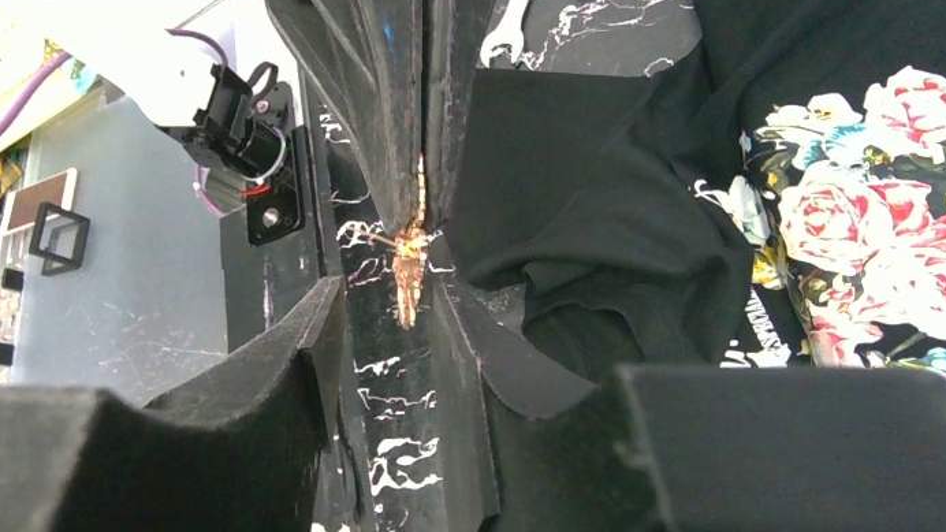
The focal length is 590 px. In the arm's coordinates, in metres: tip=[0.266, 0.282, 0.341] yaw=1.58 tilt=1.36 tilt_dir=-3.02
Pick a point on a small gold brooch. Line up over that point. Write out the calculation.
Small gold brooch: pixel (410, 267)
Going straight down, the gripper lands at: (598, 413)
Error right in the image: about 0.009 m (measured parallel to the ground, though from here the point appears left of the landing spot)
Error up in the image: about 0.001 m
Image right, in the arm's axes = (cos(yaw), sin(yaw)) = (cos(1.58), sin(1.58)) = (-0.009, 1.000)
Image up, in the arm's axes = (-sin(yaw), cos(yaw)) = (-1.000, -0.009)
Move = error right * image right + error up * image up = 0.009 * (-0.009, 1.000) + 0.001 * (-1.000, -0.009) = (-0.001, 0.009) m
Target = tip + move = (0.266, 0.282) + (-0.001, 0.009) = (0.265, 0.291) m
Length of the move = sqrt((-0.001)^2 + 0.009^2) = 0.009 m
Lined up already (within 0.02 m)? 0.009 < 0.02, so yes
